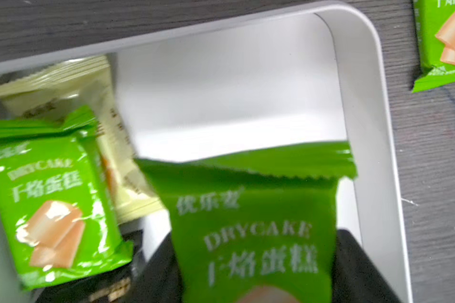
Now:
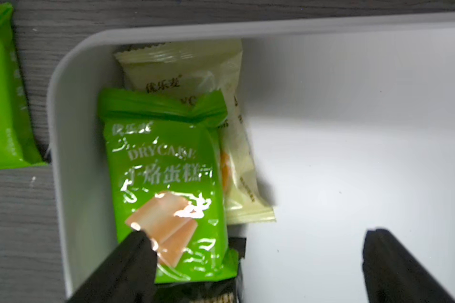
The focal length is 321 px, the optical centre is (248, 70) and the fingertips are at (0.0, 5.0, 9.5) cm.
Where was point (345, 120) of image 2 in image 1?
[210, 109]
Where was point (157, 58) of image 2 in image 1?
[31, 87]
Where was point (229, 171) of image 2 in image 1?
[112, 172]
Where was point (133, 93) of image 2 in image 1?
[9, 121]
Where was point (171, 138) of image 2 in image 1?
[47, 153]
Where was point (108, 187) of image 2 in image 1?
out of view
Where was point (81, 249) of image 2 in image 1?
out of view
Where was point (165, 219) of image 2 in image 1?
[54, 226]
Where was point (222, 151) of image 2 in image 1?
[102, 156]
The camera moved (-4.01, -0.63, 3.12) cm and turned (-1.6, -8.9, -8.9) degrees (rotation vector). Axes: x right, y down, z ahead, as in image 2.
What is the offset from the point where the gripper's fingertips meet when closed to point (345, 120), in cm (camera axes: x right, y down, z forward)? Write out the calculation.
Match in image 1: (210, 109)
Lens distortion: small
Corrected for the turn = (210, 109) rotated by (1.6, 8.9, 8.9) degrees = (255, 97)
Disparity in x = 255 - 345 = -90 px
Pixels from centre = 255 - 248 = 7 px
Depth = (focal length * move right - pixels from centre * move ahead) / disparity = (321 * (-4.01) - 7 * 3.12) / (-90) = (-1287.21 - 21.84) / (-90) = -1309.05 / (-90) = 14.5 cm
Right of the camera ≈ 4.4 cm
Down from the camera ≈ 2.1 cm
From the fingertips = (right, down, depth) - fingertips = (4.4, 2.1, 14.5) - (0.0, 5.0, 9.5) = (4.4, -2.9, 5.0) cm
Is that point where the fingertips would close? no
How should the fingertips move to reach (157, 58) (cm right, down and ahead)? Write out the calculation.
Match in image 1: (31, 87)
Lens distortion: small
Corrected for the turn = (31, 87) rotated by (1.6, 8.9, 8.9) degrees = (98, 50)
Disparity in x = 98 - 157 = -59 px
Pixels from centre = 98 - 248 = -150 px
Depth = (focal length * move right - pixels from centre * move ahead) / disparity = (321 * (-4.01) - (-150) * 3.12) / (-59) = (-1287.21 - (-468)) / (-59) = -819.21 / (-59) = 13.9 cm
Right of the camera = (x - centre x) * depth / focal length = (157 - 248) * 13.9 / 321 = -3.9 cm
Down from the camera = (y - centre y) * depth / focal length = (58 - 70) * 13.9 / 321 = -0.5 cm
From the fingertips = (right, down, depth) - fingertips = (-3.9, -0.5, 13.9) - (0.0, 5.0, 9.5) = (-3.9, -5.5, 4.4) cm
Is that point where the fingertips would close? no
